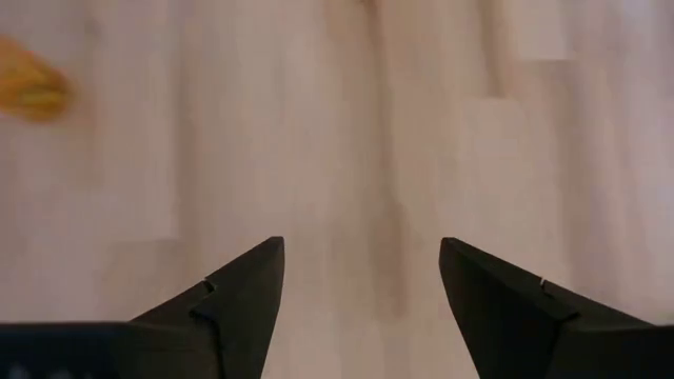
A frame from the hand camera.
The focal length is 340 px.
Q: Checking: how far is the point at (617, 52) from my camera right now in centimeters? Number only.
A: 24.1
Q: In this picture, how far from the camera is the point at (474, 253) in centimeters? Number only.
A: 9.2
Q: Estimate depth: the point at (85, 283). Use centimeters. Number only.
A: 20.4
Q: Find the depth of the point at (549, 142). Use centimeters. Number only.
A: 23.1
